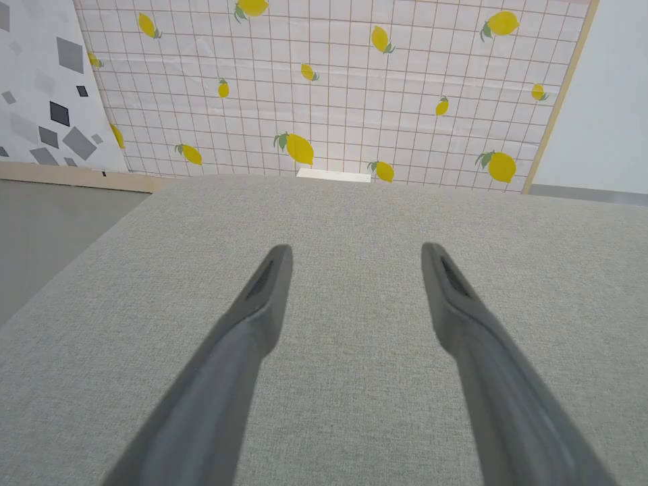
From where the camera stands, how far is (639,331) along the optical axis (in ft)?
0.816

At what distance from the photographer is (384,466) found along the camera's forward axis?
7.45 inches

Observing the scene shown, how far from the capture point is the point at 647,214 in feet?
1.359

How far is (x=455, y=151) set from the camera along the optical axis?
91.0cm

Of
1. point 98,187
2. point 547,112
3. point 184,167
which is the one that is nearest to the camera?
point 547,112

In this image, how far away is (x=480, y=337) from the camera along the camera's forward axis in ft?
0.236

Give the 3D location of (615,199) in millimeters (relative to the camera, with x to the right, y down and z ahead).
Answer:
(1044, -155, 1081)

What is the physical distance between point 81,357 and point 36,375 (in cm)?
3.0

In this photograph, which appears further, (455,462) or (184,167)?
(184,167)

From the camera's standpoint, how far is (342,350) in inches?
9.62

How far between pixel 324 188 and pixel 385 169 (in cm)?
57.0

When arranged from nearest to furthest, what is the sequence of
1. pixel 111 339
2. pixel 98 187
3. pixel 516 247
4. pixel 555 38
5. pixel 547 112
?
pixel 111 339
pixel 516 247
pixel 555 38
pixel 547 112
pixel 98 187

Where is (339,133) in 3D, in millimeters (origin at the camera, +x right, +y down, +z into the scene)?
(46, -317, 932)

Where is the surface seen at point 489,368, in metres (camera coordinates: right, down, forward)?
(0.034, 0.026, 0.066)

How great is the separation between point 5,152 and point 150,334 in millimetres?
1405

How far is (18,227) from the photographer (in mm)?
1050

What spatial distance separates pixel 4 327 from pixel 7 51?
1104 millimetres

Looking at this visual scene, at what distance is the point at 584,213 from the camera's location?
1.338ft

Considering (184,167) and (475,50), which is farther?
(184,167)

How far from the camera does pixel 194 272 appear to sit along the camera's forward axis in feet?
1.042

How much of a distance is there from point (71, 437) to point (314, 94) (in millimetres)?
860

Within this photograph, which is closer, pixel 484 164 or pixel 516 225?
pixel 516 225

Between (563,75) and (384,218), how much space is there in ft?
2.469
